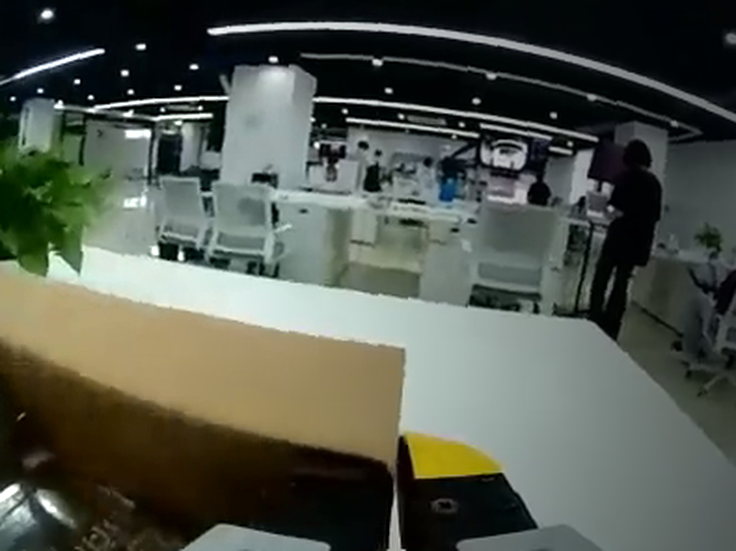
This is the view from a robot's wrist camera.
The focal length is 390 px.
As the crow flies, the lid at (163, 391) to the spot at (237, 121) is 5.50 m.
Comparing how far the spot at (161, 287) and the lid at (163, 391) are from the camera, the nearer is the lid at (163, 391).
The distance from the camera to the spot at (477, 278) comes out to 2.15 m.
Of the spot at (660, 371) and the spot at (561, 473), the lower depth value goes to the spot at (561, 473).
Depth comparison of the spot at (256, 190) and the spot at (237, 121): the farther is the spot at (237, 121).
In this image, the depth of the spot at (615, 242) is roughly 2.50 m.
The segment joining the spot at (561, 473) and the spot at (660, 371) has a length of 2.74 m.
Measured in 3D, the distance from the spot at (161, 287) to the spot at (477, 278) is 1.72 m.
